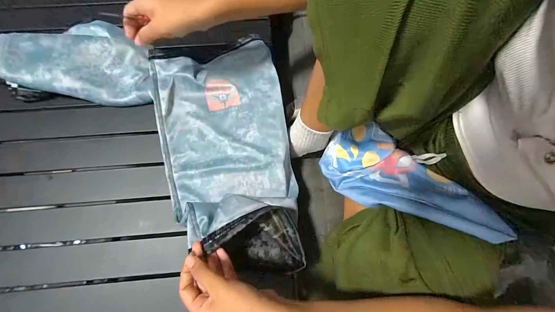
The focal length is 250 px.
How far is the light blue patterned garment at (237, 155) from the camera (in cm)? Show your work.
Opposite edges: (206, 46), (246, 269)
Physical size ≈ 36.6 cm
Size in the image = √((246 − 206)² + (269 − 46)²) = 227 px
Depth = focal length × physical size / size in the image = 250 × 36.6 / 227 = 40.3 cm
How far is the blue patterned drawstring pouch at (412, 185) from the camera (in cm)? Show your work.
Opposite edges: (336, 133), (502, 243)
Physical size ≈ 32.6 cm
Size in the image = √((502 − 336)² + (243 − 133)²) = 199 px
Depth = focal length × physical size / size in the image = 250 × 32.6 / 199 = 41.0 cm
